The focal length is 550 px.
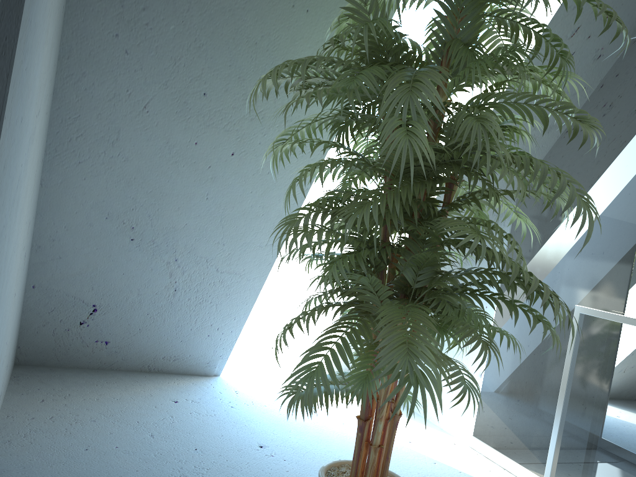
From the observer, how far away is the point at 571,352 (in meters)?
2.30

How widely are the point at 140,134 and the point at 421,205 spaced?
4.04 ft

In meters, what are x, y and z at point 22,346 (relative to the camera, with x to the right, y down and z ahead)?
(-1.52, 0.55, 2.83)

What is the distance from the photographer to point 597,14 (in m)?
1.39

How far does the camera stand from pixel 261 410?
9.45 ft

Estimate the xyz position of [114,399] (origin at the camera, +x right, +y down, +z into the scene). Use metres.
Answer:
(-0.98, 0.78, 2.66)

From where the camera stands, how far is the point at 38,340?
283 centimetres

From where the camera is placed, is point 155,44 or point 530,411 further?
point 530,411

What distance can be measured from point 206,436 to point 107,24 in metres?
1.70

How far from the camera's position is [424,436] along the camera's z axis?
2936 mm

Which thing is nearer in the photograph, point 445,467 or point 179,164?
point 179,164

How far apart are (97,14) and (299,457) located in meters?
1.90

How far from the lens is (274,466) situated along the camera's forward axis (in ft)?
7.35

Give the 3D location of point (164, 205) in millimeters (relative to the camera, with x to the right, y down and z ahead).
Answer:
(-683, -148, 2458)

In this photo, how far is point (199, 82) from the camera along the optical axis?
212 cm

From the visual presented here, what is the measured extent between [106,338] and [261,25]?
1.84 meters

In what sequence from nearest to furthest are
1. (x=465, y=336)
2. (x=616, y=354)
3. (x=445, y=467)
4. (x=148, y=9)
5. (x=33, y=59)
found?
1. (x=33, y=59)
2. (x=465, y=336)
3. (x=148, y=9)
4. (x=616, y=354)
5. (x=445, y=467)

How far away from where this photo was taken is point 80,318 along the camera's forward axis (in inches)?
110

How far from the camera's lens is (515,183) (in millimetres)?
2858

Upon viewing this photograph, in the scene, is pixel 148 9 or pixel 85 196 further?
pixel 85 196

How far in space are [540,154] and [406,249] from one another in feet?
5.12

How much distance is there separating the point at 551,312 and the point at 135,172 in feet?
6.49

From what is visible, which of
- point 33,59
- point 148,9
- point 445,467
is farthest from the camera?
point 445,467
